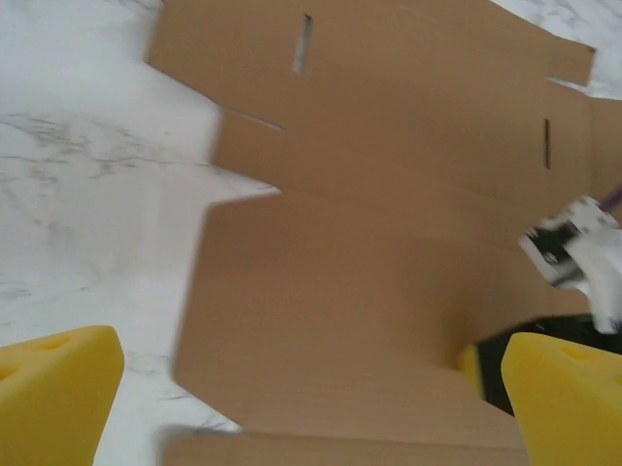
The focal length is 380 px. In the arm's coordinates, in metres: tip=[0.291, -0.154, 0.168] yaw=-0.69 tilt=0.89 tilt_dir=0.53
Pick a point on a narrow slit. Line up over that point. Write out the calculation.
Narrow slit: pixel (307, 21)
Where the gripper would land: (216, 348)
Offset right in the image ≈ 0.054 m
Offset up in the image ≈ 0.273 m
Image right, in the arm's axes = (cos(yaw), sin(yaw)) = (cos(-0.69), sin(-0.69)) = (0.771, -0.637)
Image up, in the arm's axes = (-sin(yaw), cos(yaw)) = (0.637, 0.771)
Move = offset right × image right + offset up × image up = 0.054 × (0.771, -0.637) + 0.273 × (0.637, 0.771) = (0.216, 0.176) m
Goal = tip + move = (0.291, -0.154) + (0.216, 0.176) = (0.507, 0.022) m
Length of the move = √(0.216² + 0.176²) = 0.279 m
Already lined up (within 0.02 m)? 0.279 ≥ 0.02, so no
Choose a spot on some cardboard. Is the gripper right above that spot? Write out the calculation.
Cardboard: pixel (422, 138)
Where the gripper would land: (216, 348)
Offset right in the image ≈ 0.167 m
Offset up in the image ≈ 0.184 m
Image right, in the arm's axes = (cos(yaw), sin(yaw)) = (cos(-0.69), sin(-0.69)) = (0.771, -0.637)
Image up, in the arm's axes = (-sin(yaw), cos(yaw)) = (0.637, 0.771)
Move = offset right × image right + offset up × image up = 0.167 × (0.771, -0.637) + 0.184 × (0.637, 0.771) = (0.246, 0.035) m
Goal = tip + move = (0.291, -0.154) + (0.246, 0.035) = (0.537, -0.119) m
Length of the move = √(0.246² + 0.035²) = 0.248 m
Lined up (within 0.02 m)? 0.248 ≥ 0.02, so no
